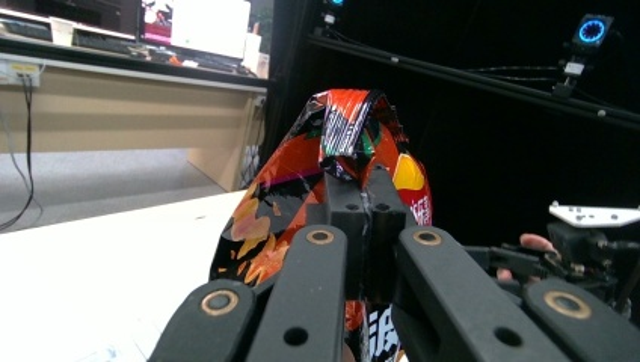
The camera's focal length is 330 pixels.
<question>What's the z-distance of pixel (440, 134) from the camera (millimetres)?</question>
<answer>1250 millimeters</answer>
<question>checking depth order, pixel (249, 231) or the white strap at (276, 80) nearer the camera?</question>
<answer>I can't spot any white strap.</answer>
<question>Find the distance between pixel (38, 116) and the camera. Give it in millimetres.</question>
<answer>1229 millimeters</answer>
